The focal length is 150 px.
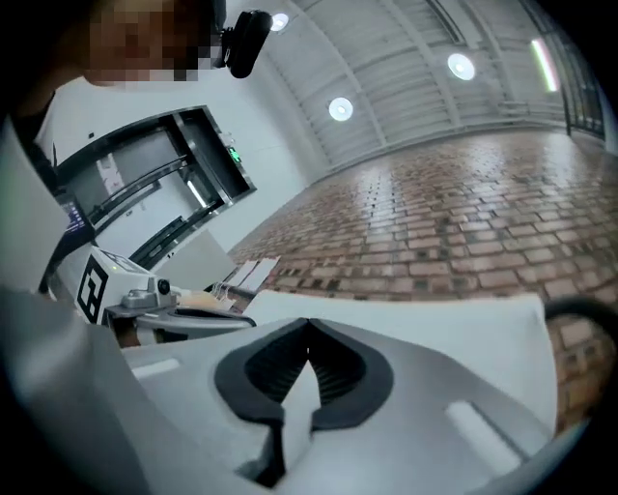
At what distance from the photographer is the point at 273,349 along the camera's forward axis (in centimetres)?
6.7

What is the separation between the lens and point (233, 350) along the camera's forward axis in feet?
0.181

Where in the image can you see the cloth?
(444, 334)
